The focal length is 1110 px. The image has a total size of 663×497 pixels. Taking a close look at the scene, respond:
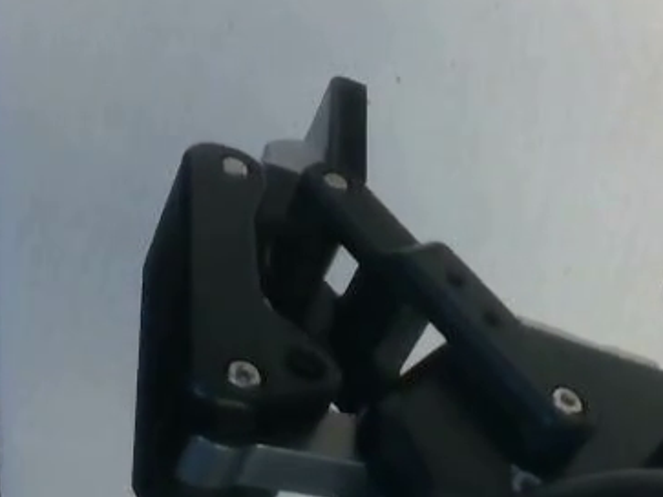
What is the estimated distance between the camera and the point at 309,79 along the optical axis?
0.424m

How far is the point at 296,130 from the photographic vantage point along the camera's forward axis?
17.16 inches

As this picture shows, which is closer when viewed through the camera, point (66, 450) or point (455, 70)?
point (455, 70)

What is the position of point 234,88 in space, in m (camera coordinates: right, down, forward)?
(-0.037, -0.061, 0.432)

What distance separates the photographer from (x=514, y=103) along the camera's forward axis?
1.357 feet

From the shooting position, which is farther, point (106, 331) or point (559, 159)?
point (106, 331)

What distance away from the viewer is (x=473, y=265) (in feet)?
1.493

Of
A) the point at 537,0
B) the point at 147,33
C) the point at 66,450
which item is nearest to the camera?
the point at 537,0

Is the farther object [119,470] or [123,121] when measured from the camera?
[119,470]

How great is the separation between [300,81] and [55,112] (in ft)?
0.334

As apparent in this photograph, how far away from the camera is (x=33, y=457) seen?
565 millimetres

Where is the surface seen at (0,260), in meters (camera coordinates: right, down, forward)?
(-0.145, 0.006, 0.502)

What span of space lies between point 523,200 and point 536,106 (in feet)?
0.130

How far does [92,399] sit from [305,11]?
0.745 ft

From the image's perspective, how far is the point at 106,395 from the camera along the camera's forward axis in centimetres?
53.2

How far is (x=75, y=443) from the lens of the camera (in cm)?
55.4

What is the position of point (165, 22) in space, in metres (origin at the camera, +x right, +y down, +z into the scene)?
(-0.061, -0.083, 0.423)

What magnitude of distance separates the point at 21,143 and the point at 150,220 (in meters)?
0.059

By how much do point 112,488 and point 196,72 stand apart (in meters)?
0.241

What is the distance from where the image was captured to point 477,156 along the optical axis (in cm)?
42.8

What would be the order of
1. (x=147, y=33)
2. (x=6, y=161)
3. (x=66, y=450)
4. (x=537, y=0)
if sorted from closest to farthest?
(x=537, y=0), (x=147, y=33), (x=6, y=161), (x=66, y=450)

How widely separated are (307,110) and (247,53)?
0.030 meters

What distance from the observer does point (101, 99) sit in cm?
44.6
